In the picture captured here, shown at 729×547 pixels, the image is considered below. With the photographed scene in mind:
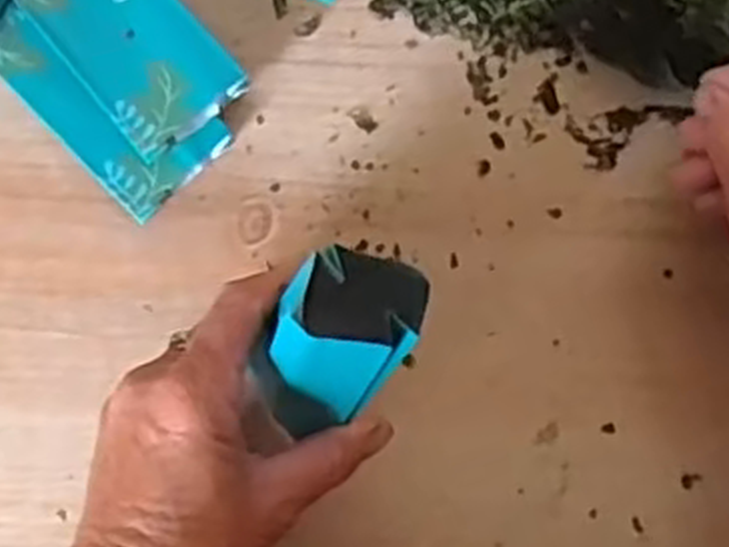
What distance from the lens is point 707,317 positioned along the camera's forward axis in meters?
0.477

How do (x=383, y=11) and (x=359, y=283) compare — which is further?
(x=383, y=11)

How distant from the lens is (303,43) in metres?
0.492

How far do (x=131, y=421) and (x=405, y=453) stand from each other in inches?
5.34

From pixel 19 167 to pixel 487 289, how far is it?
8.14 inches

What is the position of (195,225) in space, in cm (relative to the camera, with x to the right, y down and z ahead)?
(-7.2, -2.0, 47.3)

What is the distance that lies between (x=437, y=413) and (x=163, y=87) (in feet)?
0.583

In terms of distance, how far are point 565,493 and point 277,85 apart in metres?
0.211

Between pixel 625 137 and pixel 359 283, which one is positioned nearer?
pixel 359 283

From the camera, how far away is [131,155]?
463mm

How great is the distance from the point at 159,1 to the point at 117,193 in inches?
3.39

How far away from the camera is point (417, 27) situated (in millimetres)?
497

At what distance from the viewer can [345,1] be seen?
0.499 m

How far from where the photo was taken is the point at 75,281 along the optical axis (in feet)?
1.524

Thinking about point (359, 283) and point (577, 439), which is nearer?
point (359, 283)

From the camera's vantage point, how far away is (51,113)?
0.474 meters

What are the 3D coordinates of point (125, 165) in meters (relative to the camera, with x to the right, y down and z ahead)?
(-0.101, -0.045, 0.464)

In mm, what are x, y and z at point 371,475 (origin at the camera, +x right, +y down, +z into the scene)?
(2, 82, 452)

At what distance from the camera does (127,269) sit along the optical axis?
18.37 inches

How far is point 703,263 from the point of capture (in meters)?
0.479

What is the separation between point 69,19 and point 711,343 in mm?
308
